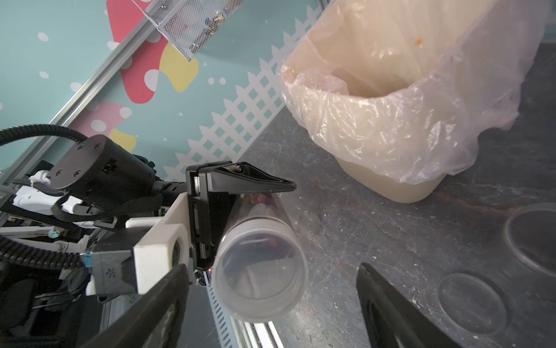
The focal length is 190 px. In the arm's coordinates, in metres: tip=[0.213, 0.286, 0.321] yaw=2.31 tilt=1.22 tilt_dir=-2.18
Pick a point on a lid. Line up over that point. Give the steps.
Lid: pixel (260, 271)
Where the gripper would land: (293, 287)
Gap right in the image ≈ -0.014 m
Gap up in the image ≈ 0.007 m
Image right, in the arm's axes = (cos(yaw), sin(yaw)) = (cos(2.31), sin(2.31)) = (-0.674, 0.739)
Image up, in the arm's axes = (-sin(yaw), cos(yaw)) = (-0.739, -0.674)
Move = gap right × image right + gap up × image up = -0.014 × (-0.674, 0.739) + 0.007 × (-0.739, -0.674) = (0.004, -0.015) m
Goal = tip + move = (0.213, 0.286) + (0.004, -0.015) = (0.217, 0.271) m
Distance to move = √(0.004² + (-0.015)²) = 0.016 m
Lined up before the move (within 0.02 m)? 0.016 < 0.02, so yes
